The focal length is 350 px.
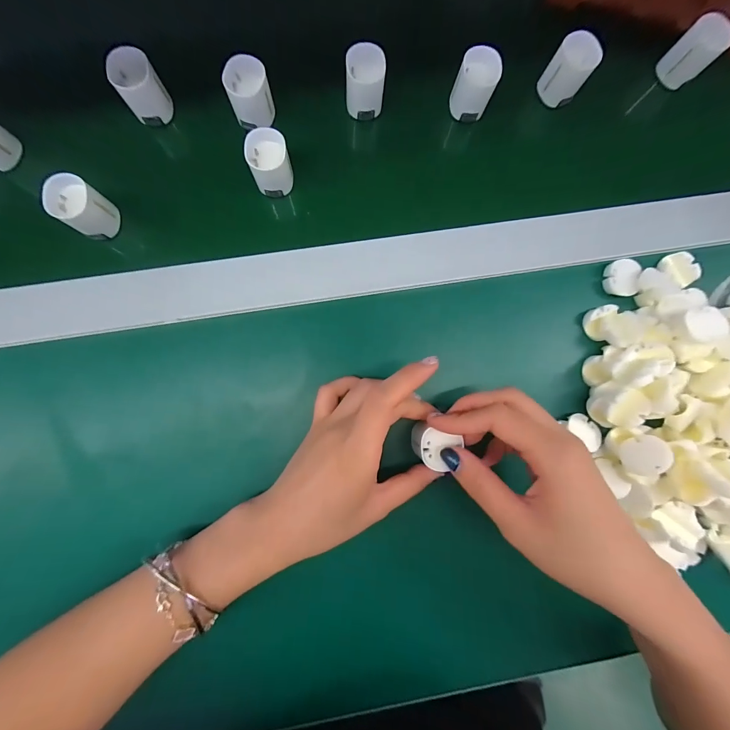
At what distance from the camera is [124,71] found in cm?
24.8

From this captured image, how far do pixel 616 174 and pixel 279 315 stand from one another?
0.339 meters

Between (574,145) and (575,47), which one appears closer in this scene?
(575,47)

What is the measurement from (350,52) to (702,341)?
1.016ft

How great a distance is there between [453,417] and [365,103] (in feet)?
0.802

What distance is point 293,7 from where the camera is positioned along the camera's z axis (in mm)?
571

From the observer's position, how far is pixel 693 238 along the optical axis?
25.5cm

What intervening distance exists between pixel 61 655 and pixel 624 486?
0.360m

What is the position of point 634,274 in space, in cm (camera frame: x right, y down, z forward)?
(20.1, -6.8, 26.2)

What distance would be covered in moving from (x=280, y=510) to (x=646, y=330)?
27.9 centimetres

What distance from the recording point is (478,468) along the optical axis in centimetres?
20.5

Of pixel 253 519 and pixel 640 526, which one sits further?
pixel 640 526

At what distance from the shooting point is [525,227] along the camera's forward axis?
284 mm

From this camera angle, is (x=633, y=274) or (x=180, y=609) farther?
(x=633, y=274)

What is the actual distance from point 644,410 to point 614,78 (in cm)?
29.1

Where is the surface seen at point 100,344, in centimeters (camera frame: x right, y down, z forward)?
(-18.8, -1.4, 24.9)

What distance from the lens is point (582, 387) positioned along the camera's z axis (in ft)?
0.873

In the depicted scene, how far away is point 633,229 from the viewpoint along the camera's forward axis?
0.270 meters

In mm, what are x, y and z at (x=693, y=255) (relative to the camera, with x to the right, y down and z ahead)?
(250, -83, 266)

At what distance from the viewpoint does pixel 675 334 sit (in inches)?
9.56

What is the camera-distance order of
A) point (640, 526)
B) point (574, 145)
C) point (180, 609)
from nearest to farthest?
point (180, 609), point (640, 526), point (574, 145)

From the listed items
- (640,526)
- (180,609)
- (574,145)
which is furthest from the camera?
(574,145)

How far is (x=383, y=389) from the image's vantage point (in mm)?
196
